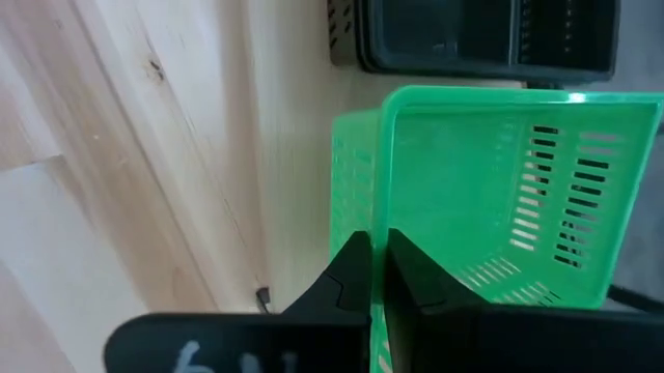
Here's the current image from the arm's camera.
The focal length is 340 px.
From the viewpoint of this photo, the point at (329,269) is 76 mm away.
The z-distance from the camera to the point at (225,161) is 206 mm.
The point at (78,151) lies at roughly 173 mm from the camera.
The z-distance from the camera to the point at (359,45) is 130 mm.
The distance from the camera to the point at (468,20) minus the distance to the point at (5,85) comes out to 57 mm.
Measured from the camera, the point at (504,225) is 198 mm away.
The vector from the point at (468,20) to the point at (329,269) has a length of 206 mm.
